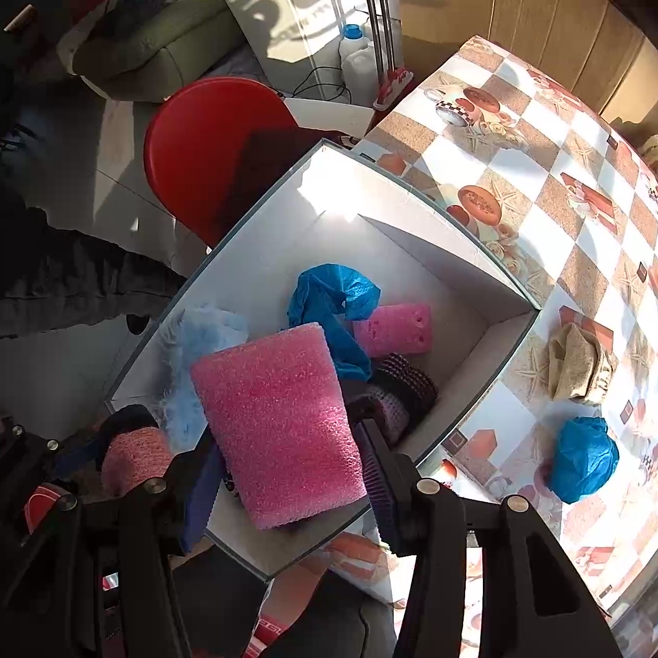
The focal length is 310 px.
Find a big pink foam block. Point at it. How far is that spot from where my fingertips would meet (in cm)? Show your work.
Where the fingertips would meet: pixel (294, 431), depth ~ 12.9 cm
Big pink foam block: pixel (279, 425), depth ~ 10.1 cm
Forward = object depth - fingertip depth = 10.1 - 12.9 = -2.8 cm
Right of the fingertips ~ -0.5 cm
Down from the fingertips ~ -1.0 cm
Straight-line distance = sqrt(forward**2 + right**2 + down**2) = sqrt((-2.8)**2 + (-0.5)**2 + (-1.0)**2) = 3.0 cm
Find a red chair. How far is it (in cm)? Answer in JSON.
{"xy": [198, 142], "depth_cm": 45.4}
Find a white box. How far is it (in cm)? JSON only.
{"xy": [451, 263], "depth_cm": 22.4}
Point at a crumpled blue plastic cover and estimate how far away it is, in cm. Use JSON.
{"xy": [330, 299], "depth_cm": 26.1}
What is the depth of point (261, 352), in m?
0.099
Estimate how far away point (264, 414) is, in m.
0.101
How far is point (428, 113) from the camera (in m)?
0.268
